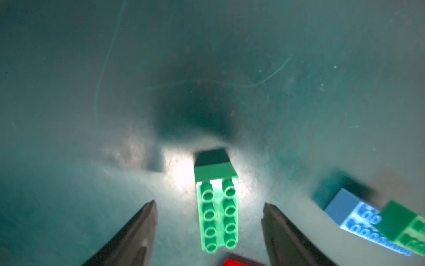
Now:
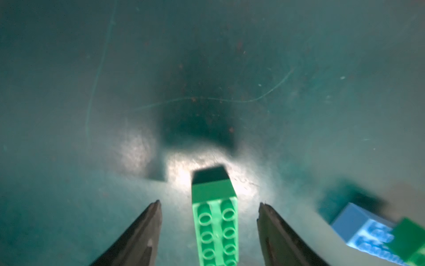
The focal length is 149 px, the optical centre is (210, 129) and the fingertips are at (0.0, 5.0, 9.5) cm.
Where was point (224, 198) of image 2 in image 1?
[226, 177]
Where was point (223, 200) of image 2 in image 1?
[225, 179]
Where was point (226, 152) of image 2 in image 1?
[227, 136]
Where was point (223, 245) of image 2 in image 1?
[223, 225]
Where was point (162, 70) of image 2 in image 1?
[169, 53]
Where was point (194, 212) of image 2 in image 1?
[198, 190]
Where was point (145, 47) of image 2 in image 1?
[153, 30]
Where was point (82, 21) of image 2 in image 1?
[94, 3]
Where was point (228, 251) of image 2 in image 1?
[229, 230]
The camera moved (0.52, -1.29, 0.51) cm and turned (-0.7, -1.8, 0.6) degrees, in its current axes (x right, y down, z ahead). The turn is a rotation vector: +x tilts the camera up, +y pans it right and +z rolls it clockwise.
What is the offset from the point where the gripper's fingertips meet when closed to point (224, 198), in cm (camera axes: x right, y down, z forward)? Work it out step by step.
Same point in image 1: (226, 177)
Lens distortion: small
Corrected for the turn = (226, 177) rotated by (0.7, 1.8, -0.6) degrees = (231, 175)
Disparity in y = 175 - 198 = -23 px
Pixels from centre = 175 - 129 = 46 px
Depth = (focal length * move down - pixels from centre * move ahead) / disparity = (149 * (-1.29) - 46 * 0.51) / (-23) = (-192.21 - 23.46) / (-23) = -215.67 / (-23) = 9.4 cm
Right of the camera: about 0.9 cm
Down from the camera: about 4.1 cm
From the fingertips = (right, down, depth) - fingertips = (0.9, 4.1, 9.4) - (0.0, 5.0, 9.5) = (0.9, -0.9, -0.1) cm
Would the fingertips close on that exact spot? yes
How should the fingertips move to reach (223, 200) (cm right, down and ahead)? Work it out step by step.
Same point in image 1: (225, 179)
Lens distortion: small
Corrected for the turn = (225, 179) rotated by (0.7, 1.8, -0.6) degrees = (230, 177)
Disparity in y = 177 - 200 = -23 px
Pixels from centre = 177 - 129 = 48 px
Depth = (focal length * move down - pixels from centre * move ahead) / disparity = (149 * (-1.29) - 48 * 0.51) / (-23) = (-192.21 - 24.48) / (-23) = -216.69 / (-23) = 9.4 cm
Right of the camera: about 0.8 cm
Down from the camera: about 4.2 cm
From the fingertips = (right, down, depth) - fingertips = (0.8, 4.2, 9.4) - (0.0, 5.0, 9.5) = (0.8, -0.8, -0.1) cm
Would the fingertips close on that exact spot? yes
